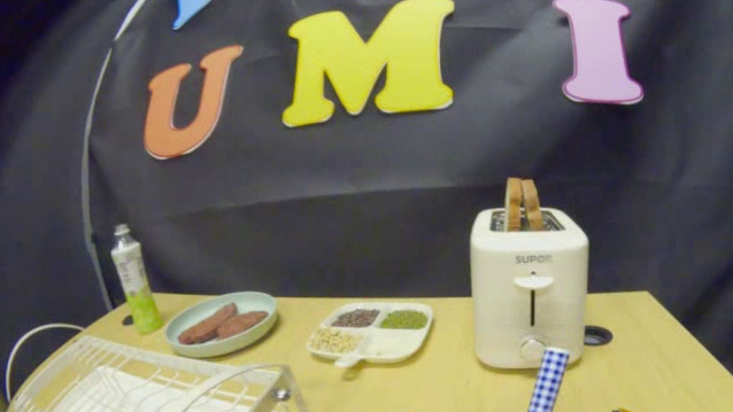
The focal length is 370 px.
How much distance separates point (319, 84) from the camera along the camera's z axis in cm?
72.5

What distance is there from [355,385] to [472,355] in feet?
0.48

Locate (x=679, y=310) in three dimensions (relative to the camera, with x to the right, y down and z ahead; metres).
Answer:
(0.620, 0.227, 0.519)

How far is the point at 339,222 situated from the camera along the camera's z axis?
72.5 cm

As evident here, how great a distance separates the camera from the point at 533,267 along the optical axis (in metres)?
0.30

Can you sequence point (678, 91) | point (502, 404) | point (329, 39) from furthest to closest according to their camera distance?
point (329, 39), point (678, 91), point (502, 404)

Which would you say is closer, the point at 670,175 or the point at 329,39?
the point at 670,175

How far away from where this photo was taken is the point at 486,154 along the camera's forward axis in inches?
24.77

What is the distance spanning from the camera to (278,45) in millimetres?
750

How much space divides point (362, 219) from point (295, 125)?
0.27m

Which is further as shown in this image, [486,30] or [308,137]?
[308,137]

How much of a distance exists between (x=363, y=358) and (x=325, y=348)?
2.25 inches

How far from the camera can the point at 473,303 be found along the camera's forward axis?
0.34 m

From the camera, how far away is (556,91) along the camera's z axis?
581 mm

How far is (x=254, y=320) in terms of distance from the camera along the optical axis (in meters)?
0.54

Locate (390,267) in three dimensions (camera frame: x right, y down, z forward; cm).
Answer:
(4.4, 13.4, 70.0)

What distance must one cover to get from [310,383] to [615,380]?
0.34 meters

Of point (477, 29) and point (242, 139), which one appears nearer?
point (477, 29)

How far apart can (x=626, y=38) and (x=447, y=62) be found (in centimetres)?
35.3

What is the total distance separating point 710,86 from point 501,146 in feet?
1.55

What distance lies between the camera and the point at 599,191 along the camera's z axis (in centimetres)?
57.0

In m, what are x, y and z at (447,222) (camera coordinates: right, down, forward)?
(0.146, 0.034, 0.659)

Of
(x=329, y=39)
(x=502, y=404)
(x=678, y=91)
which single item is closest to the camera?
(x=502, y=404)
